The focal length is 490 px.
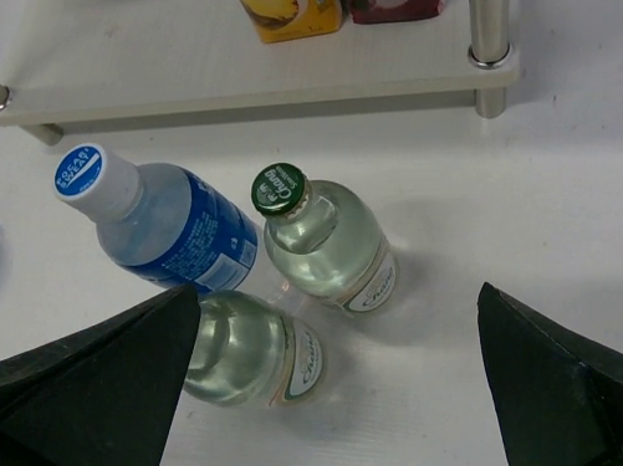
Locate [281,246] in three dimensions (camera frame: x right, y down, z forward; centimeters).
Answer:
(-1.5, 0.7, 25.4)

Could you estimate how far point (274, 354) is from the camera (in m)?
0.268

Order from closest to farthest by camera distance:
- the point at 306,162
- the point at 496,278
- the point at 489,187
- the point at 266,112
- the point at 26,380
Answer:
the point at 26,380 < the point at 496,278 < the point at 489,187 < the point at 306,162 < the point at 266,112

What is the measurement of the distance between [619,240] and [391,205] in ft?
0.548

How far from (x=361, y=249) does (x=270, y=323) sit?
0.065 m

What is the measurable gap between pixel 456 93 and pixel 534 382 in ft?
1.154

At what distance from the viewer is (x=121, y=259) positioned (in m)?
0.254

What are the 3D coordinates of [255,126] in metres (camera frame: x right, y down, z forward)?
(-0.052, -0.100, 0.467)

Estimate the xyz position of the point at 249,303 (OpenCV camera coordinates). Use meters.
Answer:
(-0.033, 0.038, 0.268)

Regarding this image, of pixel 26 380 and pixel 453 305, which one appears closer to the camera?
pixel 26 380

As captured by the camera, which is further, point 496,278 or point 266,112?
point 266,112

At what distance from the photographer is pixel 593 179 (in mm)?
341

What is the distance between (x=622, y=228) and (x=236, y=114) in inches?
13.61

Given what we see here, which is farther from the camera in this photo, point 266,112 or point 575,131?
point 266,112

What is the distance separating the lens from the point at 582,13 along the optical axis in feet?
1.285

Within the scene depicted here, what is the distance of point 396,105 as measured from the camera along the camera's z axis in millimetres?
422

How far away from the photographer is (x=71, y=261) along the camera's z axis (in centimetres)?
48.3

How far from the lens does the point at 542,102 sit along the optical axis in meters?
0.376

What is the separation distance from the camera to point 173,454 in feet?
1.243

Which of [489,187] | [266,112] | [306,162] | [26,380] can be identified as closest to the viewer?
[26,380]

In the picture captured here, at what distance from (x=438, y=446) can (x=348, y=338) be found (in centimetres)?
9.7

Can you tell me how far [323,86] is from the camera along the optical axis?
1.229 ft

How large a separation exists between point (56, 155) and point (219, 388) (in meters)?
0.402
